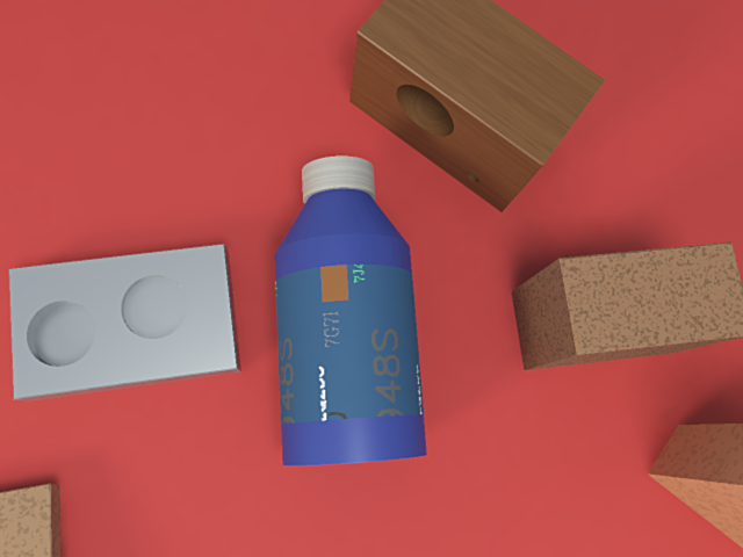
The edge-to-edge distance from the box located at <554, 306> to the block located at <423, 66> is 3.8 cm.
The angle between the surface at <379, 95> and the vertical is 0 degrees.
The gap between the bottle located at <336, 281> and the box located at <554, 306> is 4.9 cm.
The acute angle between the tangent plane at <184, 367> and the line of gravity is 90 degrees.
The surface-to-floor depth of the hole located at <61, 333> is 0.8 cm.
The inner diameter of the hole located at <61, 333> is 2.7 cm.
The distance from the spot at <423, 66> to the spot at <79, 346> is 17.9 cm.
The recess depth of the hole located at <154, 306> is 0.4 cm.
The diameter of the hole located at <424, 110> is 2.9 cm.
